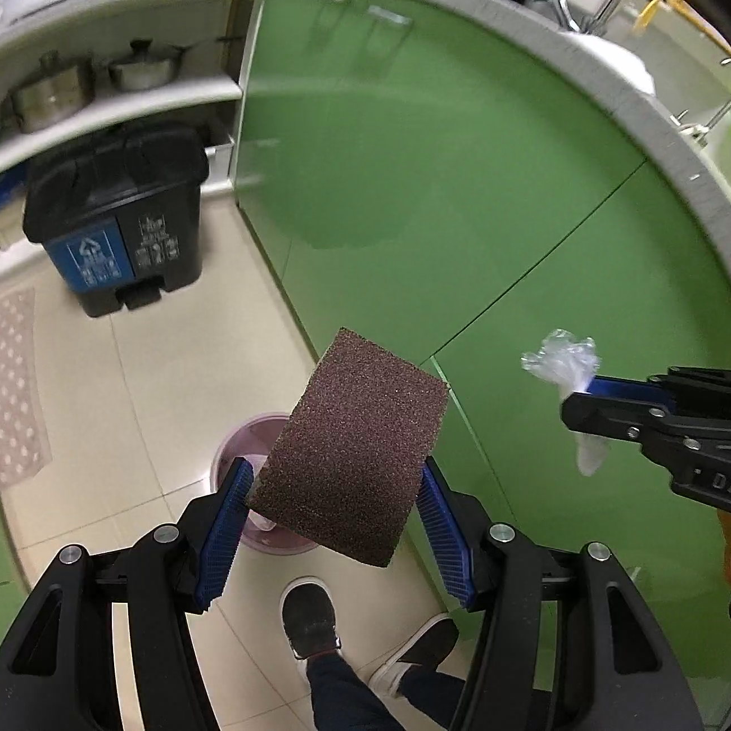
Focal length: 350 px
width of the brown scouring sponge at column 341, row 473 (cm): 4.5
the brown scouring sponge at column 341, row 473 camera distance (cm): 9.9
